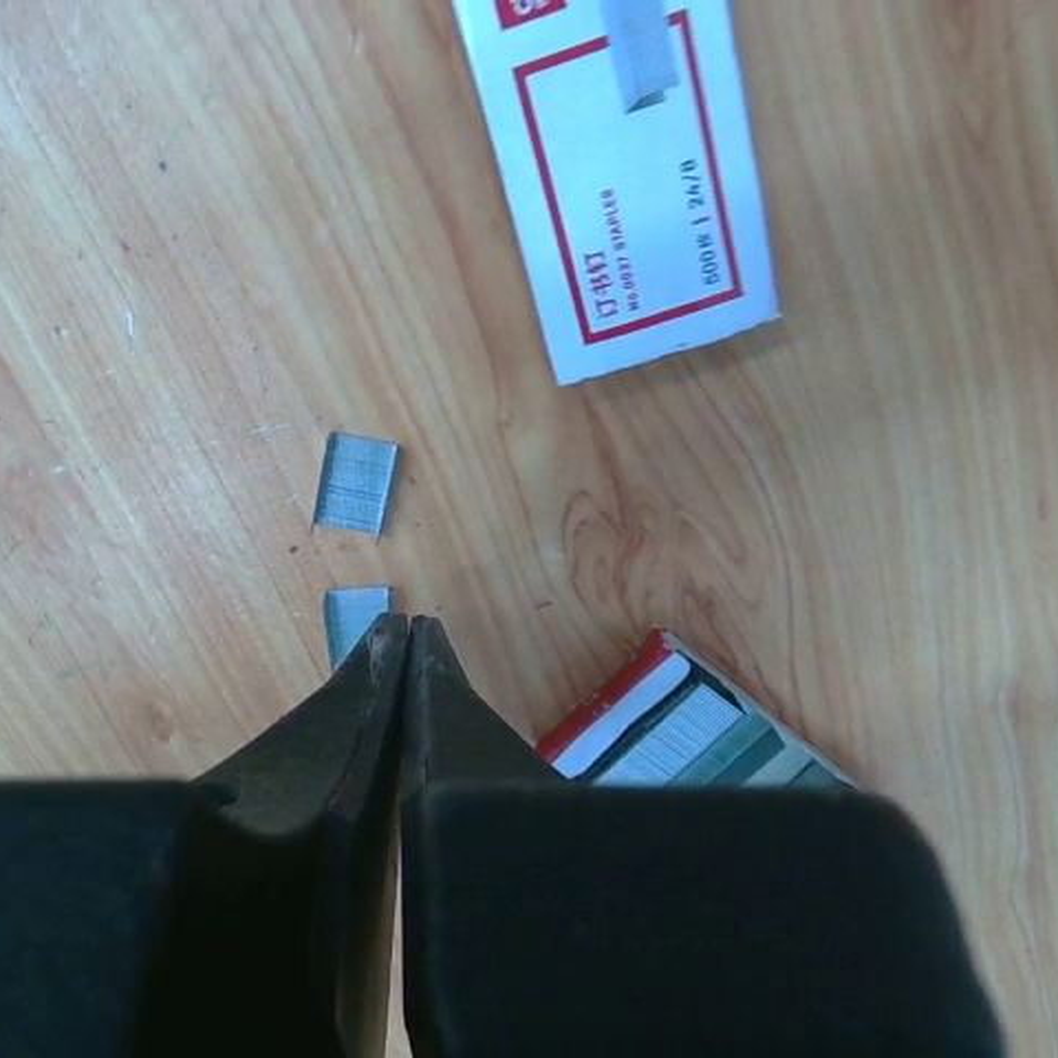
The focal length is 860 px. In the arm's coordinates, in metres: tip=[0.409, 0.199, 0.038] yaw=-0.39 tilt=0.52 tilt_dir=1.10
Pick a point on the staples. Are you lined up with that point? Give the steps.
Staples: at (355, 481)
Going straight down, the gripper lands at: (407, 585)
Error right in the image ≈ -0.010 m
Error up in the image ≈ 0.022 m
Image right, in the arm's axes = (cos(yaw), sin(yaw)) = (cos(-0.39), sin(-0.39)) = (0.925, -0.380)
Image up, in the arm's axes = (-sin(yaw), cos(yaw)) = (0.380, 0.925)
Move = error right × image right + error up × image up = -0.010 × (0.925, -0.380) + 0.022 × (0.380, 0.925) = (-0.001, 0.024) m
Target = tip + move = (0.409, 0.199) + (-0.001, 0.024) = (0.408, 0.223) m
Length of the move = √((-0.001)² + 0.024²) = 0.024 m
Lined up (within 0.02 m)? 0.024 ≥ 0.02, so no
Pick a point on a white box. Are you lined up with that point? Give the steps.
White box: at (616, 199)
Going straight down, the gripper lands at: (407, 585)
Error right in the image ≈ 0.032 m
Error up in the image ≈ 0.072 m
Image right, in the arm's axes = (cos(yaw), sin(yaw)) = (cos(-0.39), sin(-0.39)) = (0.925, -0.380)
Image up, in the arm's axes = (-sin(yaw), cos(yaw)) = (0.380, 0.925)
Move = error right × image right + error up × image up = 0.032 × (0.925, -0.380) + 0.072 × (0.380, 0.925) = (0.057, 0.054) m
Target = tip + move = (0.409, 0.199) + (0.057, 0.054) = (0.466, 0.253) m
Length of the move = √(0.057² + 0.054²) = 0.079 m
Lined up (within 0.02 m)? 0.079 ≥ 0.02, so no
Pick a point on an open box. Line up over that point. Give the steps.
Open box: at (695, 735)
Going straight down, the gripper lands at: (407, 585)
Error right in the image ≈ 0.058 m
Error up in the image ≈ -0.030 m
Image right, in the arm's axes = (cos(yaw), sin(yaw)) = (cos(-0.39), sin(-0.39)) = (0.925, -0.380)
Image up, in the arm's axes = (-sin(yaw), cos(yaw)) = (0.380, 0.925)
Move = error right × image right + error up × image up = 0.058 × (0.925, -0.380) + (-0.030) × (0.380, 0.925) = (0.042, -0.050) m
Target = tip + move = (0.409, 0.199) + (0.042, -0.050) = (0.451, 0.149) m
Length of the move = √(0.042² + (-0.050)²) = 0.065 m
Lined up before moving (within 0.02 m)? 0.065 ≥ 0.02, so no
